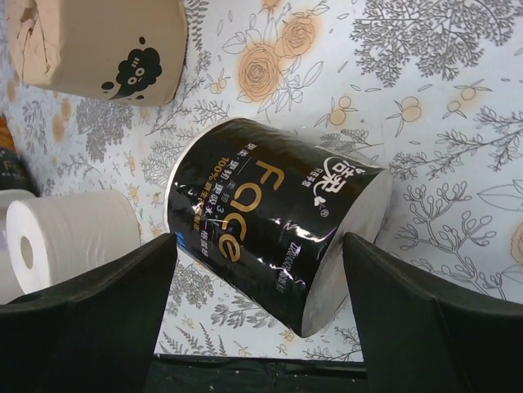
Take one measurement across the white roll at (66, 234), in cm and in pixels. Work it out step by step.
Physical span ≈ 13.9 cm
Opposite edges: (9, 251), (134, 215)
Span in the image = √((134 - 9)² + (251 - 215)²) = 130 px
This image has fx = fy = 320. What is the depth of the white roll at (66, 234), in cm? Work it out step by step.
Depth = focal length · physical span / span in the image = 320 · 13.9 / 130 = 34.2 cm
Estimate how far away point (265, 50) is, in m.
0.246
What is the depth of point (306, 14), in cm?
22.3
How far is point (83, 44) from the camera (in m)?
0.225
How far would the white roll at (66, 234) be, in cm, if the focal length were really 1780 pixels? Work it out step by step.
Depth = focal length · physical span / span in the image = 1780 · 13.9 / 130 = 190.3 cm
